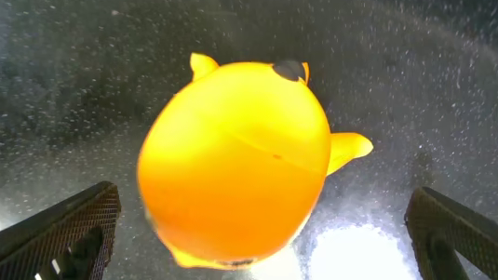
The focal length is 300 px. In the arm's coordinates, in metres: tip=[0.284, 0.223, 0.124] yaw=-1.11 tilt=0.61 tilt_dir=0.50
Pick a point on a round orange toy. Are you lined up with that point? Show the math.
Round orange toy: at (233, 168)
Going straight down, the gripper lands at: (245, 224)
Gap right in the picture ≈ -0.002 m
Gap up in the picture ≈ 0.019 m
Picture right, in the arm's axes = (cos(yaw), sin(yaw)) = (cos(-1.11), sin(-1.11)) = (0.445, -0.896)
Picture up, in the arm's axes = (-sin(yaw), cos(yaw)) = (0.896, 0.445)
Move = gap right * picture right + gap up * picture up = -0.002 * (0.445, -0.896) + 0.019 * (0.896, 0.445) = (0.016, 0.010) m
New position = tip + move = (0.284, 0.223) + (0.016, 0.010) = (0.300, 0.233) m
Distance to move = sqrt(0.016^2 + 0.010^2) = 0.019 m
Lined up (within 0.02 m)? 0.019 < 0.02, so yes
